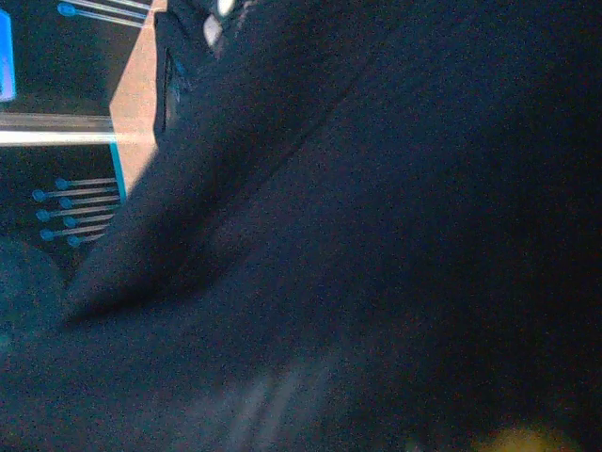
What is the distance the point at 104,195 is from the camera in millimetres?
728

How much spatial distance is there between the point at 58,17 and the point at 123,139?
0.221m

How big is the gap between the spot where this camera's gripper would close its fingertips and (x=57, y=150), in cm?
77.7

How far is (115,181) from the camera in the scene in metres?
0.744

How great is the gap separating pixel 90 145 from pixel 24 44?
0.276 meters

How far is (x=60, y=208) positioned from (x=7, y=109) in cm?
18.1

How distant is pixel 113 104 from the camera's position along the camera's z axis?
648 mm

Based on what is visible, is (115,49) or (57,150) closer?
(115,49)

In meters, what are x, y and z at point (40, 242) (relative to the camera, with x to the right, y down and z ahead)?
(-0.470, 0.023, 0.655)

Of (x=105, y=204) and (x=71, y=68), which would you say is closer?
(x=71, y=68)

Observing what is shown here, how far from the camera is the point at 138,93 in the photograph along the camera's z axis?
0.532 meters

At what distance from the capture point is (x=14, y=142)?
63.4 centimetres

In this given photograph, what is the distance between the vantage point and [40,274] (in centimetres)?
64.8

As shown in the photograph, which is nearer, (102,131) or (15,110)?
(15,110)

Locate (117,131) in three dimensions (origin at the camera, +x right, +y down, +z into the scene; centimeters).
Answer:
(-33.4, -17.7, 65.9)

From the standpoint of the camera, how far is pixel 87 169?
0.716 meters

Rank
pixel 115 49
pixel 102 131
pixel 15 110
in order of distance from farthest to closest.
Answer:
pixel 102 131 > pixel 15 110 > pixel 115 49

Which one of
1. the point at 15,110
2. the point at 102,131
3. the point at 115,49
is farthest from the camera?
the point at 102,131

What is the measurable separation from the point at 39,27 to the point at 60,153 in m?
0.302

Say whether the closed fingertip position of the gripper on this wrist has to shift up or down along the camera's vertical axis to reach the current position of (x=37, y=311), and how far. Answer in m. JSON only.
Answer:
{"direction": "down", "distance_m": 0.108}

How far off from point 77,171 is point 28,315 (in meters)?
0.274

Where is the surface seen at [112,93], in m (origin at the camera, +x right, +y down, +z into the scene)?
(-0.328, -0.235, 0.630)

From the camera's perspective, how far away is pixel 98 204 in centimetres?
71.9

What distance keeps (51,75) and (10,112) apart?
0.488 feet

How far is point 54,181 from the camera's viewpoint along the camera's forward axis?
2.226ft

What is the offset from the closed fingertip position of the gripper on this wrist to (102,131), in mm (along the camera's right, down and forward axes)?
(-392, -227, 622)
